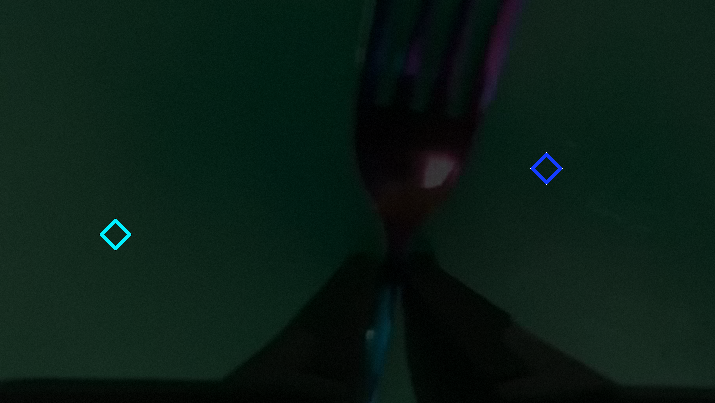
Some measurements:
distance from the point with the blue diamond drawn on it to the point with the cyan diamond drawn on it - 8.6 cm
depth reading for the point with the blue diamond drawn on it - 9.5 cm
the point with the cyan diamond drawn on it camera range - 10.2 cm
